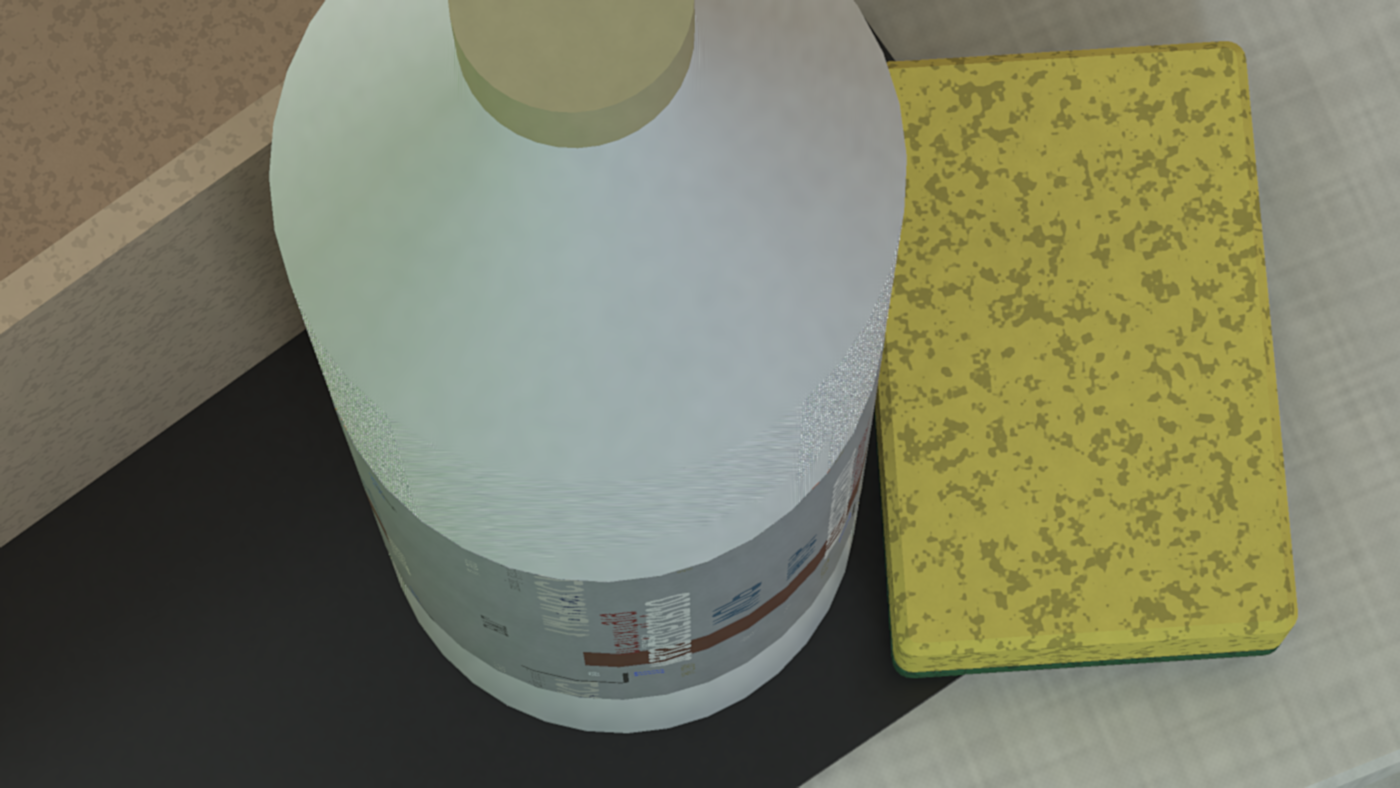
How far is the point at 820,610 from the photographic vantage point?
2.773 ft

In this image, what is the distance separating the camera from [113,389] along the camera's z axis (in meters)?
0.823

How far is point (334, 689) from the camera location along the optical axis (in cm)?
85.8

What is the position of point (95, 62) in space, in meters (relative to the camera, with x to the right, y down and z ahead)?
(-0.115, -0.063, 0.884)

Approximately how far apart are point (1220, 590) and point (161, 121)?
0.220m

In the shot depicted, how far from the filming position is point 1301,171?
34.71 inches

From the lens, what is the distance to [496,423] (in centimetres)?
62.2

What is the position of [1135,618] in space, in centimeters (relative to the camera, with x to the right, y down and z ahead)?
(7.8, 4.0, 83.2)

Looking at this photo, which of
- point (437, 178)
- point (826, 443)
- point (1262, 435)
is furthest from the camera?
point (1262, 435)

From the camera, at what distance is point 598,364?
24.05 inches

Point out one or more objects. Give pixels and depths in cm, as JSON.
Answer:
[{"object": "sponge", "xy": [1081, 368], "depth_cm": 84.2}]

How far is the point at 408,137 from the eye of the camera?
59.9cm

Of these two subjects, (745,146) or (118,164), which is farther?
(118,164)

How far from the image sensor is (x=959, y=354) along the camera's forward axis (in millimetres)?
843

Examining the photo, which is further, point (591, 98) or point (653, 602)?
point (653, 602)

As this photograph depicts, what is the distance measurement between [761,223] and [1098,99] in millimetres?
257

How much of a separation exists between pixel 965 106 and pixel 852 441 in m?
0.153

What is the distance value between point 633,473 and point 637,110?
0.078 metres
